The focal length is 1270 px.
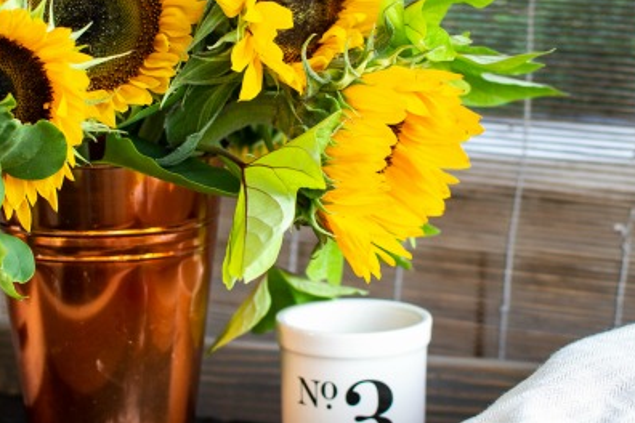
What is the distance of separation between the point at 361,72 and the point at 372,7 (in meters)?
0.04

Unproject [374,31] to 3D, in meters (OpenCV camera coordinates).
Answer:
(0.03, -0.10, 0.69)

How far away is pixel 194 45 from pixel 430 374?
0.34 m

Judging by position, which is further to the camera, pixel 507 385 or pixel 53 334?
pixel 507 385

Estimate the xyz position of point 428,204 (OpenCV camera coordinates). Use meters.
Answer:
(0.06, 0.00, 0.70)

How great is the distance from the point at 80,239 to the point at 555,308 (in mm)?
418

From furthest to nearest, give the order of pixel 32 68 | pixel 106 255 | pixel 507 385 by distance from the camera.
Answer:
pixel 507 385
pixel 106 255
pixel 32 68

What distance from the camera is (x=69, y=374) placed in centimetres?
75

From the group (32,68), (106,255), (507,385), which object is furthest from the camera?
(507,385)

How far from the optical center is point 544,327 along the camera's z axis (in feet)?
3.25

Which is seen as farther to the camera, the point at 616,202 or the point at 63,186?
the point at 616,202

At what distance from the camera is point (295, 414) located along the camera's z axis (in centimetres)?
78

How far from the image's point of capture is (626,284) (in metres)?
0.96

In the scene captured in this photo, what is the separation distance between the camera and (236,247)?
2.16 feet

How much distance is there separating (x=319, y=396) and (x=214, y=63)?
0.72ft

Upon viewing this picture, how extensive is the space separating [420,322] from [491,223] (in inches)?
8.6

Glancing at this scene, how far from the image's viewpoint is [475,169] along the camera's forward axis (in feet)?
3.24

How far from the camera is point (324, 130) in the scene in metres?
0.65

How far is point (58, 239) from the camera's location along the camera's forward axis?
72cm

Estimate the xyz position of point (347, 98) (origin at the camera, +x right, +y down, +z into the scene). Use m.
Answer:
(0.02, -0.06, 0.67)

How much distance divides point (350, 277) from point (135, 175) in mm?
359

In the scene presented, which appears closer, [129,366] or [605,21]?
[129,366]

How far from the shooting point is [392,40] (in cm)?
70
